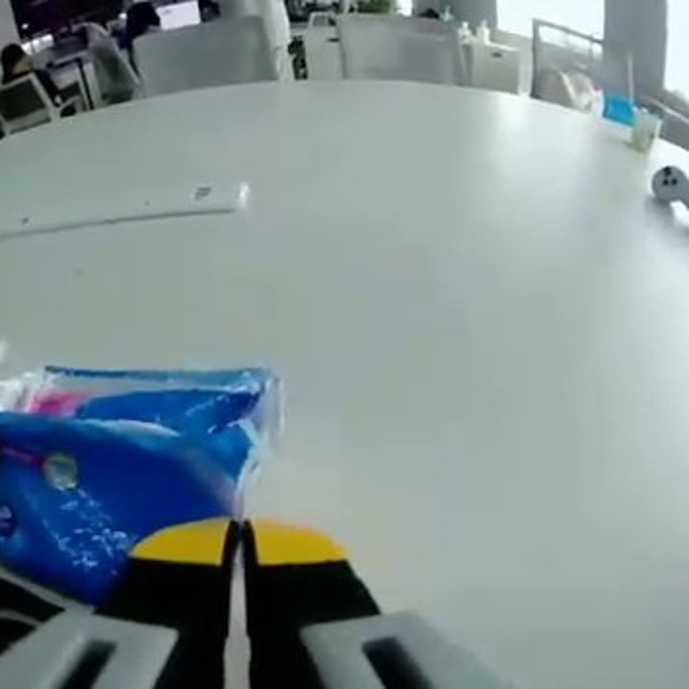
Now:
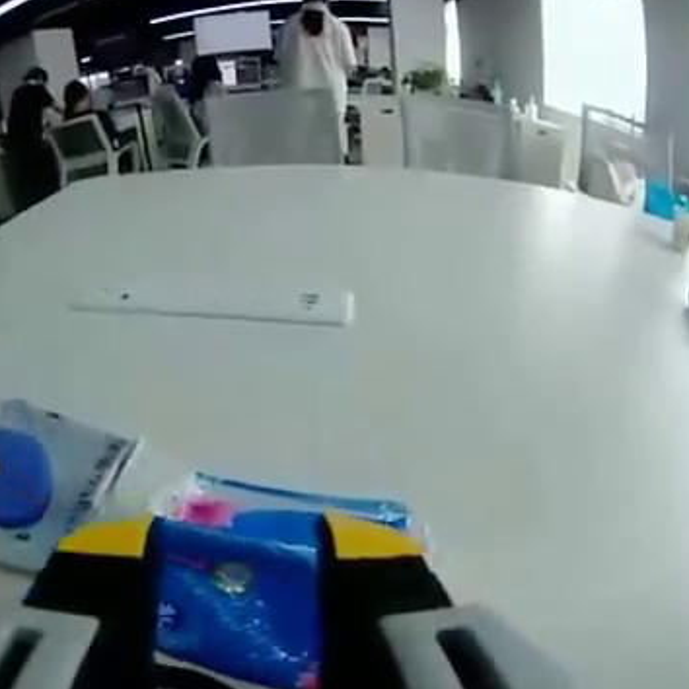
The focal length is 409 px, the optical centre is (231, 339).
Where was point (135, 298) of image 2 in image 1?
[34, 220]
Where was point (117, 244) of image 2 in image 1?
[30, 179]
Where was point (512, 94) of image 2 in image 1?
[463, 18]
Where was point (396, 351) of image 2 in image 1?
[290, 226]
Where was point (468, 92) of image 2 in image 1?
[416, 16]
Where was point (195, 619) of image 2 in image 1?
[24, 521]
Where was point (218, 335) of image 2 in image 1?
[104, 237]
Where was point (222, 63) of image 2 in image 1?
[160, 8]
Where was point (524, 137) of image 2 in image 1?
[476, 59]
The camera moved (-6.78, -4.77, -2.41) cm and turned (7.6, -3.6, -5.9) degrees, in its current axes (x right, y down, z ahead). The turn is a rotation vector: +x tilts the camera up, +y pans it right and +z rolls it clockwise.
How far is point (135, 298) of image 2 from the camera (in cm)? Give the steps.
In image 1: (34, 220)
Lens distortion: too large to triangulate
Depth by eye ≈ 43.4 cm
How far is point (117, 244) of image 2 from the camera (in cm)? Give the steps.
In image 1: (30, 179)
Lens distortion: too large to triangulate
Depth by eye ≈ 57.4 cm
